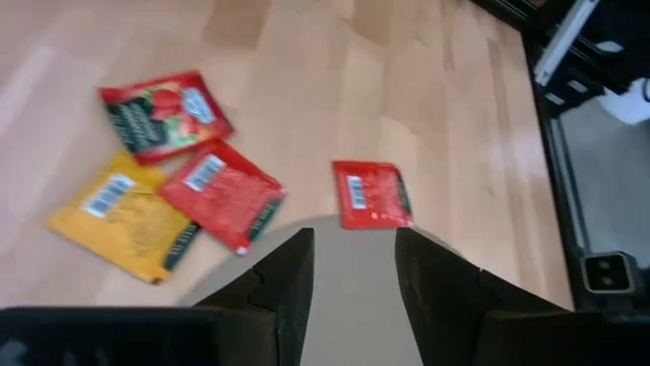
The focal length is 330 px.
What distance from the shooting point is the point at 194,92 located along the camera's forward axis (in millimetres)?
262

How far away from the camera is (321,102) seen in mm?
320

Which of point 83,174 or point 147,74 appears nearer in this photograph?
point 83,174

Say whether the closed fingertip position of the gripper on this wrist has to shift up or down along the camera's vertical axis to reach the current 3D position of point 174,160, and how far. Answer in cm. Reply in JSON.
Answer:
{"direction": "up", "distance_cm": 3.8}

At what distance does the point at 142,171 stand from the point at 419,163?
0.26 metres

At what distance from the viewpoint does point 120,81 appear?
0.24m

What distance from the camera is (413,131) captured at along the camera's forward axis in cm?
36.1

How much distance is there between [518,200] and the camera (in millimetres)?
401

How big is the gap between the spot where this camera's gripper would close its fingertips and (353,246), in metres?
0.17

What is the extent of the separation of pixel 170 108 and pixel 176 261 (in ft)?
0.38

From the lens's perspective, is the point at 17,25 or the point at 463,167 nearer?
the point at 17,25

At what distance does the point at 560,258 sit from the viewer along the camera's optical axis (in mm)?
397

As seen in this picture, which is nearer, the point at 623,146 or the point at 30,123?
the point at 30,123

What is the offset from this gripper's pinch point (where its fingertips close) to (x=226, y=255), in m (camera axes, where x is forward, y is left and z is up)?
(0.121, 0.081, -0.030)

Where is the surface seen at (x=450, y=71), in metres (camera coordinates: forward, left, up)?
(0.433, -0.162, 0.151)

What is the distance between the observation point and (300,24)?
0.34 meters

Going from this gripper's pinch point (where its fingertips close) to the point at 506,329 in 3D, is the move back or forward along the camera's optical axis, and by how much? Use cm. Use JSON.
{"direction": "back", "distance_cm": 5.7}

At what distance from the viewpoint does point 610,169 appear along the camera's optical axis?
2.33 meters

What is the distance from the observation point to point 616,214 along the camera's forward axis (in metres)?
2.14

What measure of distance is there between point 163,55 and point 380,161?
8.32 inches

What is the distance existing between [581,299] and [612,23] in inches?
21.17

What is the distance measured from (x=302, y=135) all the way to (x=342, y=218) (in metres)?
0.08

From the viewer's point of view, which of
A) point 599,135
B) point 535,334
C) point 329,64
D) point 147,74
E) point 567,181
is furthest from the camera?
point 599,135

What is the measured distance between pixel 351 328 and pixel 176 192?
6.41 inches

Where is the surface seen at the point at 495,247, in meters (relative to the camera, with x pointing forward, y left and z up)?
(0.353, -0.180, -0.066)

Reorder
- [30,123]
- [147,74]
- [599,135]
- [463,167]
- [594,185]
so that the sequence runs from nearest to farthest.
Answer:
[30,123] → [147,74] → [463,167] → [594,185] → [599,135]

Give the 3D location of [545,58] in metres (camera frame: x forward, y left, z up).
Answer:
(0.527, -0.353, 0.207)
